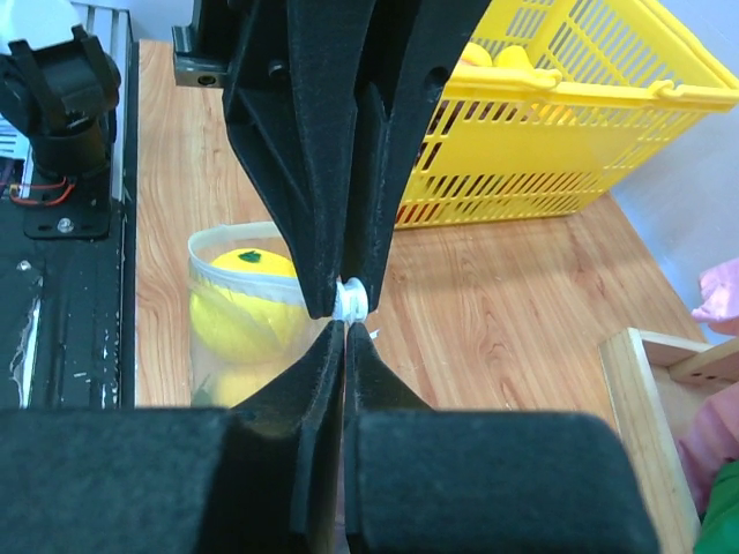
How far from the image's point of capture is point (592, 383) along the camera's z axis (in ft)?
1.689

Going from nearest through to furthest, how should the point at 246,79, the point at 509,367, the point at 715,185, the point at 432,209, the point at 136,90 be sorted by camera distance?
the point at 246,79 → the point at 509,367 → the point at 432,209 → the point at 136,90 → the point at 715,185

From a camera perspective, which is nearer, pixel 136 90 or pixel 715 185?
pixel 136 90

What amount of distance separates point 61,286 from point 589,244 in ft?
2.150

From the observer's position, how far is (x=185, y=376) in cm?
39.5

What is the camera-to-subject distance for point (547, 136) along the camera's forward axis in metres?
0.454

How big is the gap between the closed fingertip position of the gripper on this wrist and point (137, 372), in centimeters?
31.1

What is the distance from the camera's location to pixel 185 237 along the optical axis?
0.472 m

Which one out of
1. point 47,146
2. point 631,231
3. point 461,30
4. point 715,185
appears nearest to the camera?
point 461,30

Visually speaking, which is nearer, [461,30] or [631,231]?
[461,30]

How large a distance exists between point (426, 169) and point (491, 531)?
1.459 feet

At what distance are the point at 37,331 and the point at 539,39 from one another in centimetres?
75.7

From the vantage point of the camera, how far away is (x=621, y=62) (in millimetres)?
592

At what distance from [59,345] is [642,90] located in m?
0.578

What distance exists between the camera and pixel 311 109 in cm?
11.4

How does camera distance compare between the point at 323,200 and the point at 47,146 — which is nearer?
the point at 323,200

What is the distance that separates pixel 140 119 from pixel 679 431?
0.731 meters

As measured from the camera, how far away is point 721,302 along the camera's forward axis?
33.6cm

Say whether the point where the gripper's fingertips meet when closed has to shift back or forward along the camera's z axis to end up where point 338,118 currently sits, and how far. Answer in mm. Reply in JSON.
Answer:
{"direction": "back", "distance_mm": 31}

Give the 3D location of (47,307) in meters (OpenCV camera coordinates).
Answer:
(-0.280, 0.029, 0.391)

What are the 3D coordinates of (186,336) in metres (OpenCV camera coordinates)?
(-0.166, 0.058, 0.415)

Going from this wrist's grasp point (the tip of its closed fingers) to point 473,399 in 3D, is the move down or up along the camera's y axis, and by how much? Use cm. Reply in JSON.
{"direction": "down", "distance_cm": 11.0}

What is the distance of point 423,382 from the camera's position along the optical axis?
0.456m

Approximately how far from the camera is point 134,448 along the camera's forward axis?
3.1 cm

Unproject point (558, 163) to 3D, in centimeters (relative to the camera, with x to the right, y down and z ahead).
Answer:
(22.0, -12.7, 51.1)

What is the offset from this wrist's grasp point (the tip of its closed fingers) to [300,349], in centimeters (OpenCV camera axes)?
(-2.1, 1.2, 4.2)
